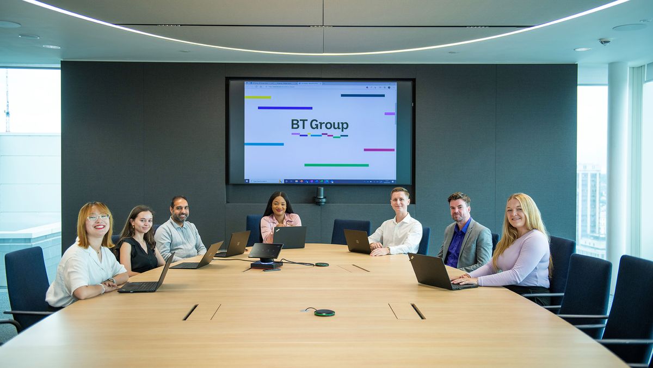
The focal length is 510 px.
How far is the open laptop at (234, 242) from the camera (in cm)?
468.8
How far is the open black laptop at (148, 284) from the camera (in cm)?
316.0
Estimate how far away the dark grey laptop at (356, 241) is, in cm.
490.0
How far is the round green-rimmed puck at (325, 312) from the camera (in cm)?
257.6
